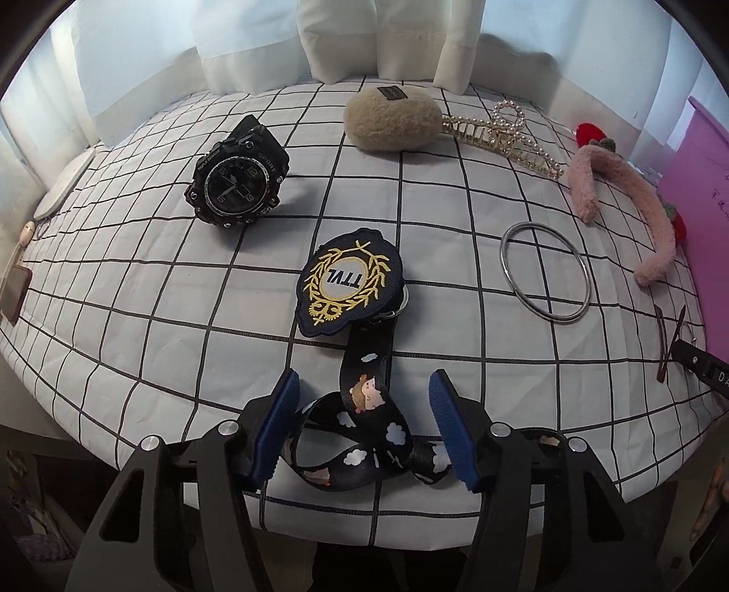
shallower of the spot at 345,403 and the spot at 541,163 = the spot at 345,403
Distance (the spot at 150,364, the spot at 378,109) = 21.9 cm
Euclidean distance the spot at 541,163 to the spot at 334,293 = 22.5 cm
more distant: the spot at 334,293 or the spot at 472,259 = the spot at 472,259
